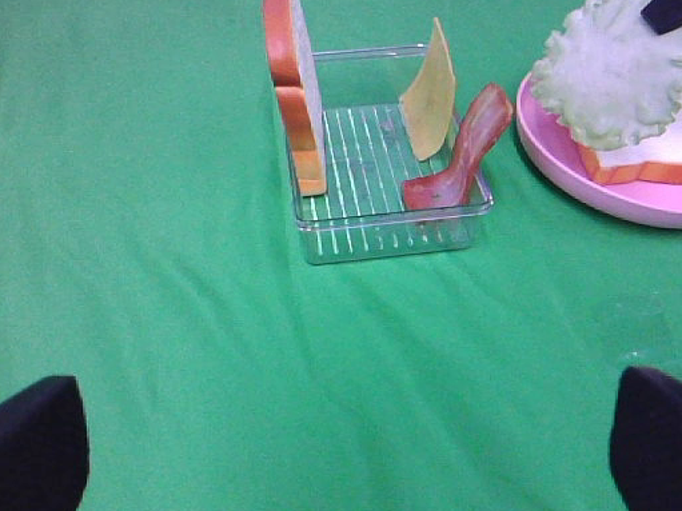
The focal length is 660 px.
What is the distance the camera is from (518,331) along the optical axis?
0.431 meters

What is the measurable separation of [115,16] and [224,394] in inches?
17.58

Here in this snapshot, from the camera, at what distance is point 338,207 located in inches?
19.64

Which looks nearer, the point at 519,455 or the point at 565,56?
the point at 519,455

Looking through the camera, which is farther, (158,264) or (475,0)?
(475,0)

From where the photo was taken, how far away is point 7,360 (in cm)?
41.5

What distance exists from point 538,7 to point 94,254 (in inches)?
19.89

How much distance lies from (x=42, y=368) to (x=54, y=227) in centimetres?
12.0

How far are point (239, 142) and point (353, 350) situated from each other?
0.220m

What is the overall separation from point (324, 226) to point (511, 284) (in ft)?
0.445

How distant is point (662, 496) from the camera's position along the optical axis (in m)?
0.105

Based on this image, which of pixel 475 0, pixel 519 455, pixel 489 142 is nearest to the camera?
pixel 519 455

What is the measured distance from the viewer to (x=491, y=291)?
0.451 meters

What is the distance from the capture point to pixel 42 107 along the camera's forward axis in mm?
572

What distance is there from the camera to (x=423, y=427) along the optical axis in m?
0.388

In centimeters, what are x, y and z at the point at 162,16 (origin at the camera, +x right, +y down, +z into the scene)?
(-18.0, -24.1, 66.7)

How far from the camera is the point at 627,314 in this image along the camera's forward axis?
441 millimetres

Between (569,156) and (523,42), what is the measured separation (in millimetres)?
173

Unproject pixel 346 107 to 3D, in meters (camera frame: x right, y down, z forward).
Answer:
(0.005, -0.130, 0.575)

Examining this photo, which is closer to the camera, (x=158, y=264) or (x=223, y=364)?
(x=223, y=364)

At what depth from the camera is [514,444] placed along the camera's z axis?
15.04 inches

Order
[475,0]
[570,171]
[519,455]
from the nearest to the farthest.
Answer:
[519,455] → [570,171] → [475,0]

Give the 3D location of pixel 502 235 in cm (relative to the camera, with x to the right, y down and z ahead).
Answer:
(11.9, -1.5, 48.3)
